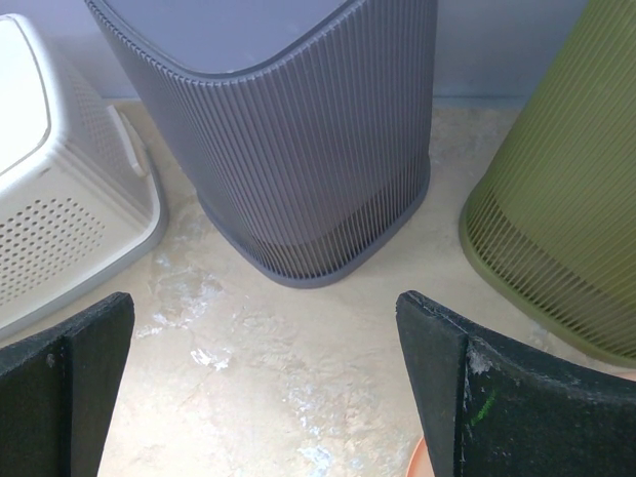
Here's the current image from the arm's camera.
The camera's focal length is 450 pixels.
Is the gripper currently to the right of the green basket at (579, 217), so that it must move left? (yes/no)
no

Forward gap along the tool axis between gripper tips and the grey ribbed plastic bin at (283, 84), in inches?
approximately 5.6 in

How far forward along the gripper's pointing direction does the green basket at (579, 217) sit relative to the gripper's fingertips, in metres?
approximately 0.128 m

